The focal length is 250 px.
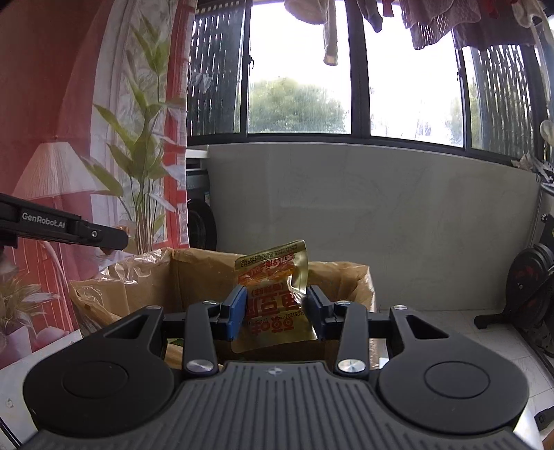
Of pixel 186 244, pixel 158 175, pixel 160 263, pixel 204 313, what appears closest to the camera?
pixel 204 313

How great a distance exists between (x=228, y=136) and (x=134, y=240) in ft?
3.653

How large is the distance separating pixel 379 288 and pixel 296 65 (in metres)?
1.502

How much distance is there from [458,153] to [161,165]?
1.606 m

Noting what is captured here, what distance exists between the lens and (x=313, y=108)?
4.820 feet

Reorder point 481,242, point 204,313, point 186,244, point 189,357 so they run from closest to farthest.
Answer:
point 189,357
point 204,313
point 186,244
point 481,242

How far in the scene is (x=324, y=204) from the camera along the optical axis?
56.70 inches

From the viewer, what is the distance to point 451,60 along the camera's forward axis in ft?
3.775

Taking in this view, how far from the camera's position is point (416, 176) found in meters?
1.281

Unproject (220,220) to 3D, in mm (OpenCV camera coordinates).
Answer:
(-344, -53, 1614)

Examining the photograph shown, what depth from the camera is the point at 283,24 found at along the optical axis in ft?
4.428

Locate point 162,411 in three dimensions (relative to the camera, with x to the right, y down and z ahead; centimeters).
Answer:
(-2.3, 3.7, 3.9)

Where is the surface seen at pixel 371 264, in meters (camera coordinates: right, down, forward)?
(0.573, 0.214, 1.456)

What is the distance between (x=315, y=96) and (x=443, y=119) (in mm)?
844

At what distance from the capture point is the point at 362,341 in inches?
2.69

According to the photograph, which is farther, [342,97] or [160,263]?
[342,97]

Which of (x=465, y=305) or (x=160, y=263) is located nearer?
(x=160, y=263)

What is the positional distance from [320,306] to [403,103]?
166.5cm

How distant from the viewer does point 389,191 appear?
1.338 m

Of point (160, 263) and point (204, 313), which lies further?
point (160, 263)

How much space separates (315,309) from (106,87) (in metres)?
0.705

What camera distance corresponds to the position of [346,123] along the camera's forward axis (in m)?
1.449

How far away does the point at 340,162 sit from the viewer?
1.368 m
